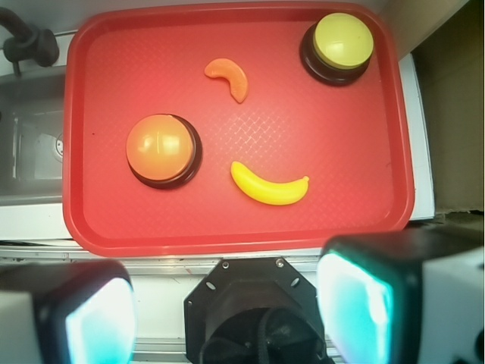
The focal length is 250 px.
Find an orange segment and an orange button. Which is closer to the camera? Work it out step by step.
Orange segment: pixel (230, 76), depth ≈ 30.2 cm
Orange button: pixel (161, 149), depth ≈ 26.5 cm
Comparison: 26.5 < 30.2
Closer to the camera: orange button
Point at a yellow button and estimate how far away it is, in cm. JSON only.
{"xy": [339, 45], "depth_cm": 28.2}
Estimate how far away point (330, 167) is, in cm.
30.3
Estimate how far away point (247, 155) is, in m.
0.301
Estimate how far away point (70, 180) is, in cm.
28.4
